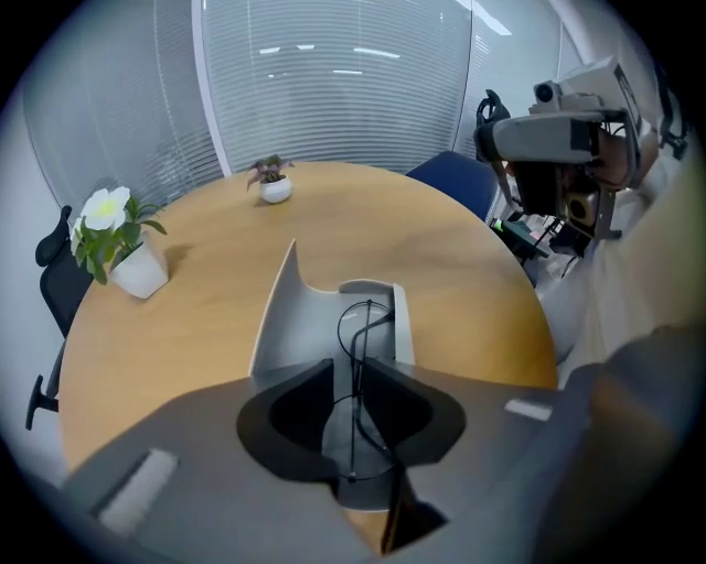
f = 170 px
Q: Tell me the distance from the viewpoint to point x=375, y=310. (Unit: cm) Roughly is fine.
A: 15
Q: Quick one: depth of point x=332, y=228 in cm? Roughly is fine.
A: 24
Q: What is the depth value of point x=377, y=203 in cm? Roughly is fine.
A: 30
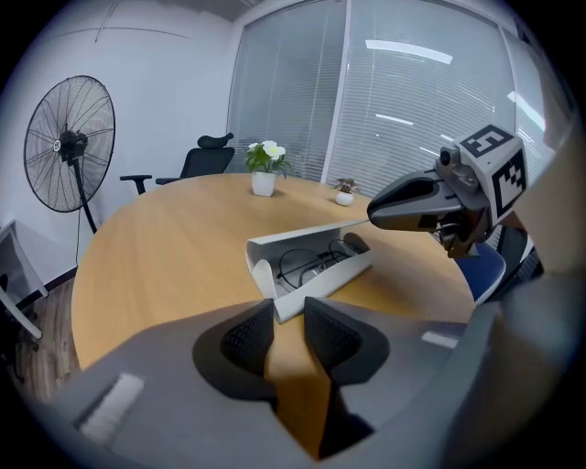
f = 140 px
Q: Tell me the distance from the viewpoint to point x=285, y=256. (Unit: cm) Roughly is fine.
A: 16
Q: Quick one: depth of point x=309, y=350 in cm? Roughly is fine.
A: 9
Q: What is the depth value of point x=271, y=121 in cm? Roughly is fine.
A: 90
